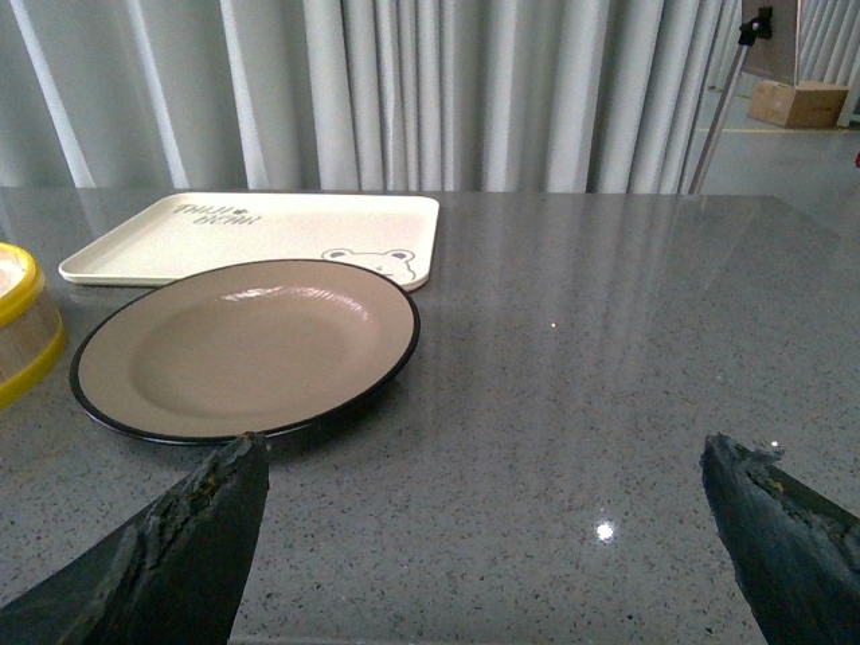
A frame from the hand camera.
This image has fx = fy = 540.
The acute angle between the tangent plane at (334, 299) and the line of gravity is 59 deg.
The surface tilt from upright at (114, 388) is 64 deg.
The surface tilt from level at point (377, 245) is 1 deg.
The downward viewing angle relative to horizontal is 30 deg.
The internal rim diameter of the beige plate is 8.0 in.
